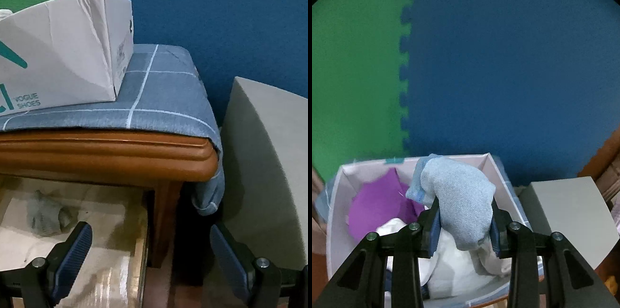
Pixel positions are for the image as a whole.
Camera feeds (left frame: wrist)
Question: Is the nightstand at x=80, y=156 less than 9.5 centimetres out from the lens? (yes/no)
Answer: no

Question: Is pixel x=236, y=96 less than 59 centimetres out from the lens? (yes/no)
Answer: yes

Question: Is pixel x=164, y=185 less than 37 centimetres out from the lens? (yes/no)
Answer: yes

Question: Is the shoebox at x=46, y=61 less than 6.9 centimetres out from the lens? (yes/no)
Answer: no

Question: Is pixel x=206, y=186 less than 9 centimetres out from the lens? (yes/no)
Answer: no

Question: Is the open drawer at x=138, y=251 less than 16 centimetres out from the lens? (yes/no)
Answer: no

